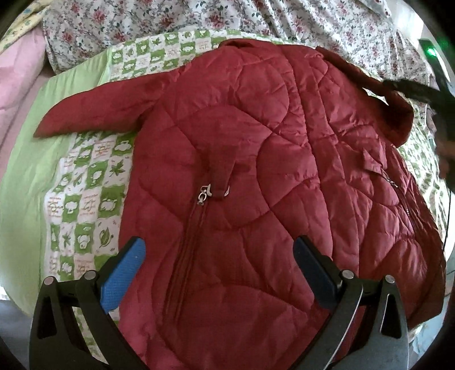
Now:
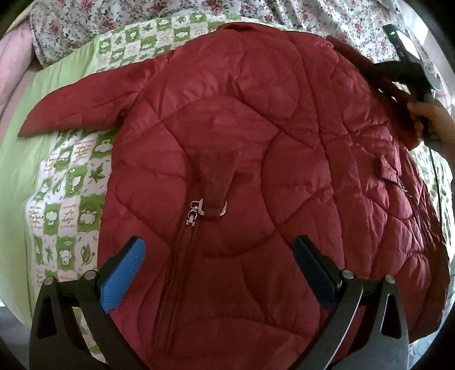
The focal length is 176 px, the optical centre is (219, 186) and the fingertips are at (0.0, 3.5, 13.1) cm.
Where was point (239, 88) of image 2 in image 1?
[239, 97]
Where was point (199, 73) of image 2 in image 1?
[206, 86]
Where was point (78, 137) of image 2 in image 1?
[98, 137]
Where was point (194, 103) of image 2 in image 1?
[202, 110]
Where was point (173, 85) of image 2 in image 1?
[185, 95]
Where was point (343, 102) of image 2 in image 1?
[330, 106]
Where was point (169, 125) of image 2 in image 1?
[182, 127]
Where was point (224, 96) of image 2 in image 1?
[227, 105]
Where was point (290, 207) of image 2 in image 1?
[281, 191]
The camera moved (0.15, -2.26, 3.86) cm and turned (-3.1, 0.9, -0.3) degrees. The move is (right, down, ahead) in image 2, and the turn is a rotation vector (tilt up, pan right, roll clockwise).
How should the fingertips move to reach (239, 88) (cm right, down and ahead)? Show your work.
Match in image 1: (239, 97)
Lens distortion: too large to triangulate
Estimated depth ~ 17.0 cm
Right of the camera ~ 2.3 cm
Down from the camera ~ -10.7 cm
From the fingertips = (right, down, depth) - fingertips = (2.3, -10.7, 17.0) - (0.0, 3.5, 13.1) = (2.3, -14.2, 3.9) cm
Would closing now pinch that exact spot? no
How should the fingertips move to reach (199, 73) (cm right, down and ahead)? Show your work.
Match in image 1: (206, 86)
Lens distortion: too large to triangulate
Estimated depth ~ 16.5 cm
Right of the camera ~ -2.1 cm
Down from the camera ~ -12.4 cm
From the fingertips = (right, down, depth) - fingertips = (-2.1, -12.4, 16.5) - (0.0, 3.5, 13.1) = (-2.1, -15.9, 3.4) cm
Would closing now pinch that exact spot? no
